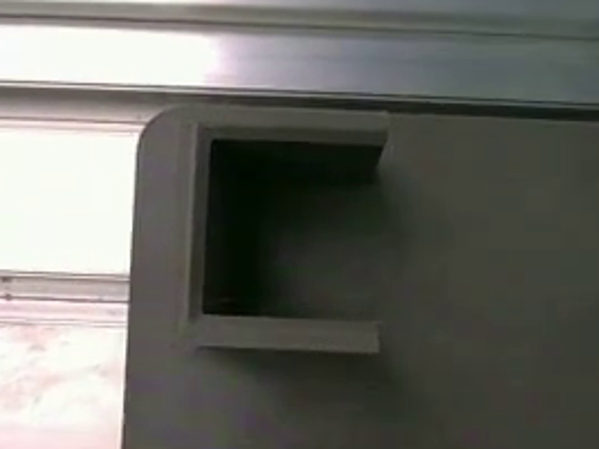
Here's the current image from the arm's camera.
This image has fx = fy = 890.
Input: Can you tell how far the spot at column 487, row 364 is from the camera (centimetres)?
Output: 17.6 cm
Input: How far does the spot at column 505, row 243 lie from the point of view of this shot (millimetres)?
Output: 179 mm
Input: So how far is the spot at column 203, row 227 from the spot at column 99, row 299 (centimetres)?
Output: 5.4 cm
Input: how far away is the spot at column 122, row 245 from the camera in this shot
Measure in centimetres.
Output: 18.7 cm
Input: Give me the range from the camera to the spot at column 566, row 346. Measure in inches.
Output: 6.9 in
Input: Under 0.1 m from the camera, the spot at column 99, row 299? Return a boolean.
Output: false
